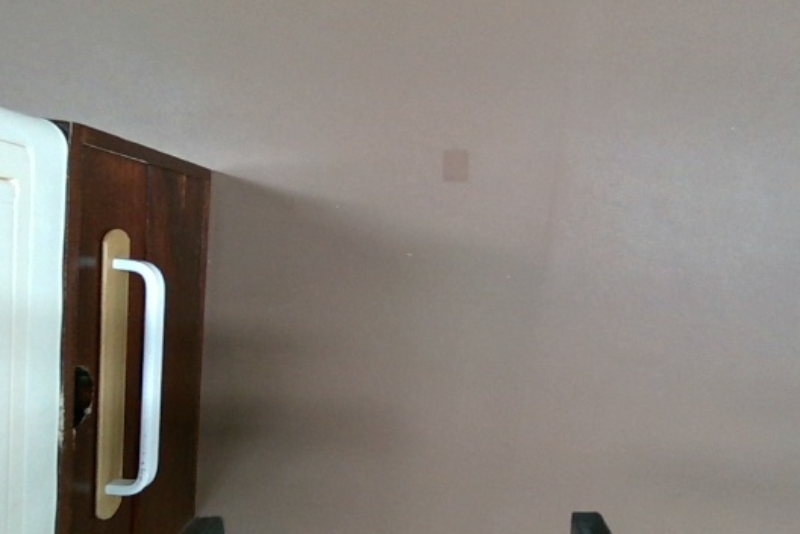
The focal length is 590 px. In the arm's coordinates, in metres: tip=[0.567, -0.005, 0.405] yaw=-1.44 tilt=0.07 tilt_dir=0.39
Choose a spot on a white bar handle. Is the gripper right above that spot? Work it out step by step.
White bar handle: at (121, 487)
Where the gripper would land: (431, 322)
Offset right in the picture ≈ -0.221 m
Offset up in the picture ≈ -0.098 m
Picture right, in the arm's axes = (cos(yaw), sin(yaw)) = (cos(-1.44), sin(-1.44)) = (0.130, -0.991)
Picture up, in the arm's axes = (-sin(yaw), cos(yaw)) = (0.991, 0.130)
Move = offset right × picture right + offset up × picture up = -0.221 × (0.130, -0.991) + (-0.098) × (0.991, 0.130) = (-0.126, 0.206) m
Goal = tip + move = (0.567, -0.005) + (-0.126, 0.206) = (0.441, 0.201) m
Distance to move = √((-0.126)² + 0.206²) = 0.241 m
Lined up (within 0.02 m)? 0.241 ≥ 0.02, so no
